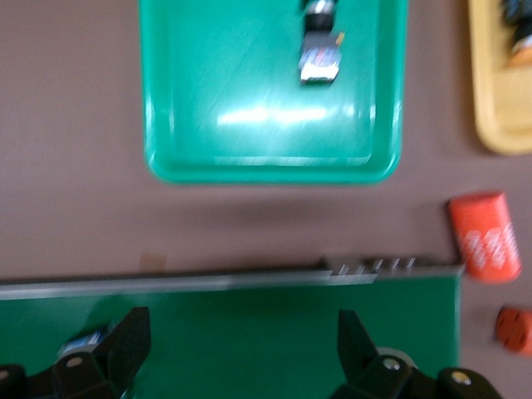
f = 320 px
What's the approach distance from the fingertips to the green tray at pixel (231, 116)?

18.8cm.

Along the gripper frame's vertical axis, how far is the yellow tray at pixel (503, 86) from where the gripper points?

15.5cm up.

Across and up/down, how far is the green tray at pixel (231, 116) from where the TCP is pointing?

2.6cm to the left, 12.7cm up.

Which gripper-frame move puts the fingers right at the orange cylinder at pixel (480, 219)?

21.6cm to the right, 2.5cm up, 14.4cm forward.

Still short of the yellow tray at pixel (503, 86) after the jaws advance 11cm straight ahead? Reply YES or NO.

YES.

Right or left: which way to slide the gripper toward the yellow tray at pixel (503, 86)?

Right.

